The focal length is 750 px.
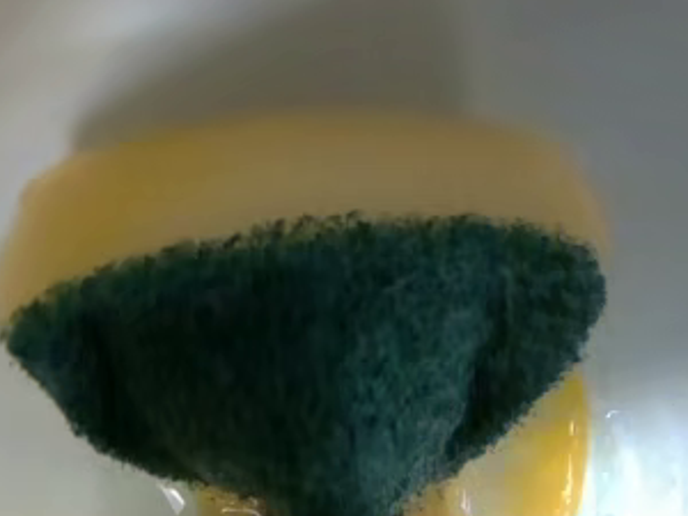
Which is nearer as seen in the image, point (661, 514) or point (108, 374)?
point (108, 374)

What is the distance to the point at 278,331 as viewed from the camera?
0.274 ft

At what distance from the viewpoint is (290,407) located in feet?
0.27

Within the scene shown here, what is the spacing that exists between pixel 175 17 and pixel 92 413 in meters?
0.05

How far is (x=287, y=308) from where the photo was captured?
84mm

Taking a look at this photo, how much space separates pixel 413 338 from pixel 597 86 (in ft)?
0.13

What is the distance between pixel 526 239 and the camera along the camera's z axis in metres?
0.10

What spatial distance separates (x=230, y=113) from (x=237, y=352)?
0.093 ft

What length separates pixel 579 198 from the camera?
9.7 cm

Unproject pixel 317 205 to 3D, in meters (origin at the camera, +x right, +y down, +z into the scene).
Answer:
(-0.003, -0.006, 0.088)

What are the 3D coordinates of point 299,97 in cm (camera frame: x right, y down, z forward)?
(-0.5, -1.9, 8.9)

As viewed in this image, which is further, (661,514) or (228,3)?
(661,514)

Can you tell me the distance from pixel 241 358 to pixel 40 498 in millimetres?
39

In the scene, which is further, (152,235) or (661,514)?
(661,514)

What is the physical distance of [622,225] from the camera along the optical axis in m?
0.10

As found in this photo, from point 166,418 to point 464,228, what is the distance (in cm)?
4.2

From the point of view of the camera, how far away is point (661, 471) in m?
0.11

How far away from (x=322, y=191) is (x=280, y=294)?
0.045 feet

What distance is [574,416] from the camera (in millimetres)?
104

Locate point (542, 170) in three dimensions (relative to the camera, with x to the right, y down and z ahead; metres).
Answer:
(0.025, -0.011, 0.096)

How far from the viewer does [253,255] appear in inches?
3.32
